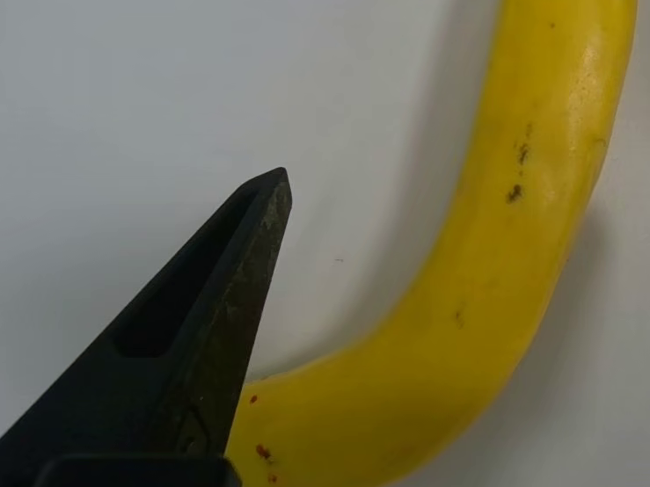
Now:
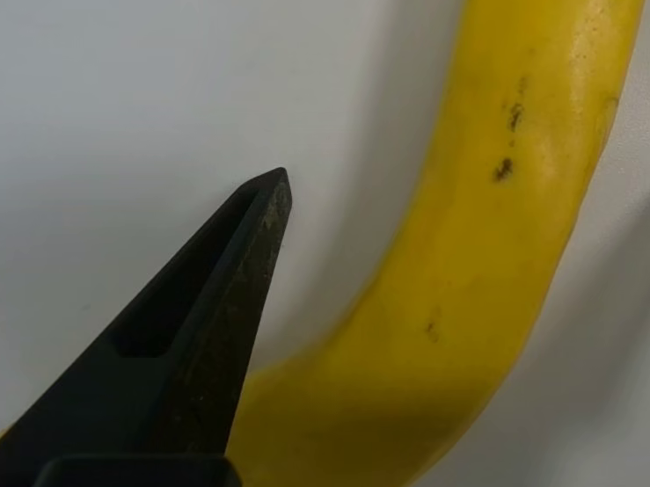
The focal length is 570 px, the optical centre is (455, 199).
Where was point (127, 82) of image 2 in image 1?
[225, 128]
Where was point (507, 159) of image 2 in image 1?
[517, 185]
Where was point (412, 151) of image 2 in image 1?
[446, 184]
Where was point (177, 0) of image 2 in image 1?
[265, 65]
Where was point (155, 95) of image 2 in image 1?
[245, 139]
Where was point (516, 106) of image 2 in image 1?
[524, 146]
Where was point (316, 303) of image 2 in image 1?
[366, 308]
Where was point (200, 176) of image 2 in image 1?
hidden
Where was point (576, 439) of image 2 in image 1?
[584, 430]
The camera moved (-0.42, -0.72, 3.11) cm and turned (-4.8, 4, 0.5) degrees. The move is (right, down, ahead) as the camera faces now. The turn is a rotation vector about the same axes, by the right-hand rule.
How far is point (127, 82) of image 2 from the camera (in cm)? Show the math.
Same point in image 1: (225, 128)
Lens distortion: small
With the camera's turn undone = (225, 128) rotated by (4.8, -4, -0.5) degrees = (173, 78)
Shift in x = 173 - 127 = 46 px
Pixels from centre = 173 - 455 = -282 px
Depth = (focal length * move right - pixels from centre * move ahead) / shift = (570 * (-0.42) - (-282) * 3.11) / 46 = (-239.4 - (-877.02)) / 46 = 637.62 / 46 = 13.9 cm
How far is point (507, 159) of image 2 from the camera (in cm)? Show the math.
Same point in image 1: (517, 185)
Lens distortion: small
With the camera's turn undone = (517, 185) rotated by (4.8, -4, -0.5) degrees = (477, 137)
Shift in x = 477 - 507 = -30 px
Pixels from centre = 477 - 455 = 22 px
Depth = (focal length * move right - pixels from centre * move ahead) / shift = (570 * (-0.42) - 22 * 3.11) / (-30) = (-239.4 - 68.42) / (-30) = -307.82 / (-30) = 10.3 cm
